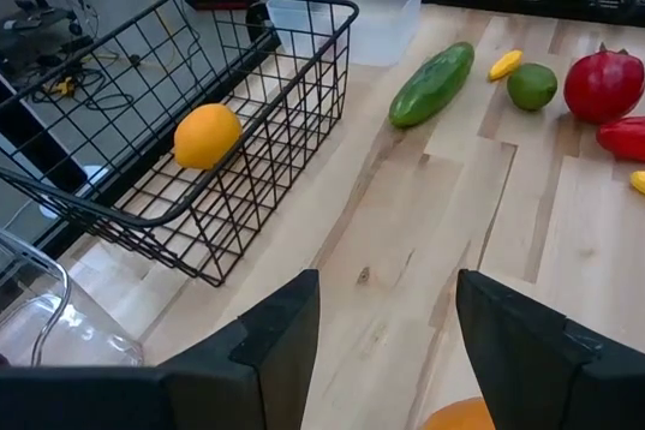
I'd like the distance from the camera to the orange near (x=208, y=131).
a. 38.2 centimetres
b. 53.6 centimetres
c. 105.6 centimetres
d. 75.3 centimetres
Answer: a. 38.2 centimetres
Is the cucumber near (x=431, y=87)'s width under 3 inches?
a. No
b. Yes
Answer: b. Yes
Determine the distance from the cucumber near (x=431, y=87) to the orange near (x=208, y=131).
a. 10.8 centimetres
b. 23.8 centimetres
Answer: b. 23.8 centimetres
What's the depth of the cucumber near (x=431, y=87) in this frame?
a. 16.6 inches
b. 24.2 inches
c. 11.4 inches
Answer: a. 16.6 inches
